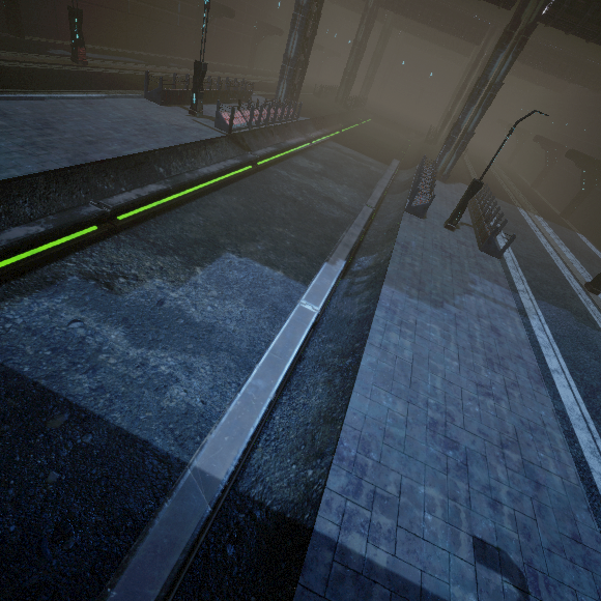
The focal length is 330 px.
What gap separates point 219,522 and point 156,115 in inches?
704

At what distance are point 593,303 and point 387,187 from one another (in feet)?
40.5

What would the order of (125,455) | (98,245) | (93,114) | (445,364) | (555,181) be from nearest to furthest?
(125,455)
(445,364)
(98,245)
(93,114)
(555,181)

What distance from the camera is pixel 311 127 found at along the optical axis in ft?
96.4

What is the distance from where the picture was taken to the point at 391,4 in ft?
121

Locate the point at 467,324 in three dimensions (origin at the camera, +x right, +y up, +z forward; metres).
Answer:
(5.14, -0.77, 10.11)

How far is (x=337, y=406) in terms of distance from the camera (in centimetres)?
661

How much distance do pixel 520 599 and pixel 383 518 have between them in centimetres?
215

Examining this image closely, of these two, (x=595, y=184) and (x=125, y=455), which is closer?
(x=125, y=455)

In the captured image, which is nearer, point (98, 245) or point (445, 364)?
point (445, 364)

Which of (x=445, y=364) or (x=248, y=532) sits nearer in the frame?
(x=248, y=532)

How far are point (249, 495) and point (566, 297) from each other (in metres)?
16.0

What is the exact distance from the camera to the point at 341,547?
14.4 ft

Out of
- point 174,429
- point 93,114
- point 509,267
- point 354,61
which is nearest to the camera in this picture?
point 174,429

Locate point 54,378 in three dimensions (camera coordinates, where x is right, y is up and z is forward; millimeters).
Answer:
(-4556, -1462, 6142)

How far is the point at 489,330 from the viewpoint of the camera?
33.7 feet

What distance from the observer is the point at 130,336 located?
24.2 ft

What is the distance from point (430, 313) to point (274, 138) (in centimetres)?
1790

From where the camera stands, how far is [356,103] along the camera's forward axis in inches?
1754

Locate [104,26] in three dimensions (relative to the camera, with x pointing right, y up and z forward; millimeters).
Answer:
(-14173, 19749, 24846)

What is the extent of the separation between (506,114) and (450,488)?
84.5m

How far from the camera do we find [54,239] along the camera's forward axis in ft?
28.3

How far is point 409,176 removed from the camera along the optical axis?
2575cm
